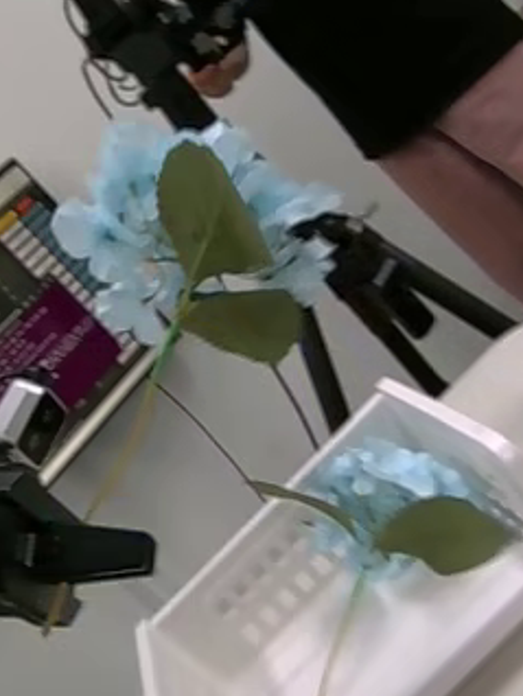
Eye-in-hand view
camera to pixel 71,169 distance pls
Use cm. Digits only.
223.9
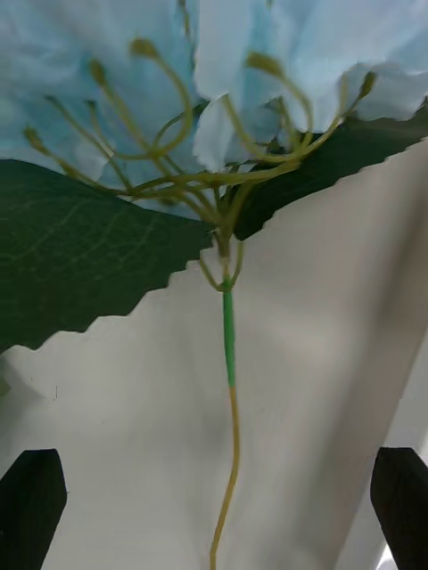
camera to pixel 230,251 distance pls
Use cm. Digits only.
18.1
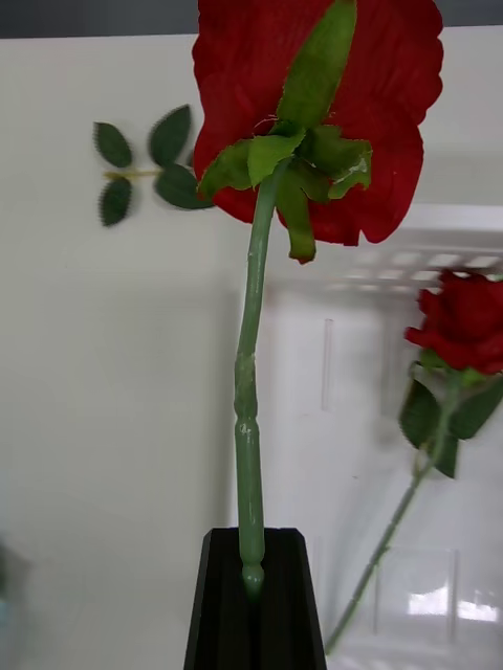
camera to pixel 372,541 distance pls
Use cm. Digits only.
32.6
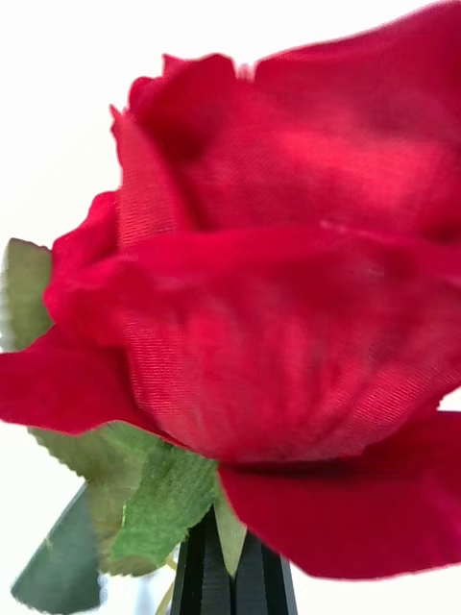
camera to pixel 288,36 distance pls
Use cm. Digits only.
10.1
